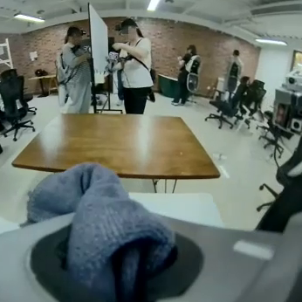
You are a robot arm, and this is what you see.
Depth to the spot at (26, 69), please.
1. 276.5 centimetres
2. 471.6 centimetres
1
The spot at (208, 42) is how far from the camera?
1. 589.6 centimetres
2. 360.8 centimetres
2
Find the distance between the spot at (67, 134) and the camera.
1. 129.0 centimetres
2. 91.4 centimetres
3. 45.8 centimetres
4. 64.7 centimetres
4
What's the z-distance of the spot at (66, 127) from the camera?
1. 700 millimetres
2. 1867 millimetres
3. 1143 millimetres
1
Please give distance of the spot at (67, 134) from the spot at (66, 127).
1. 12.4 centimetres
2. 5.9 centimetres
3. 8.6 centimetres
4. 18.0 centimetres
3
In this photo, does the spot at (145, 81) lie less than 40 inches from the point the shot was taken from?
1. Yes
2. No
2
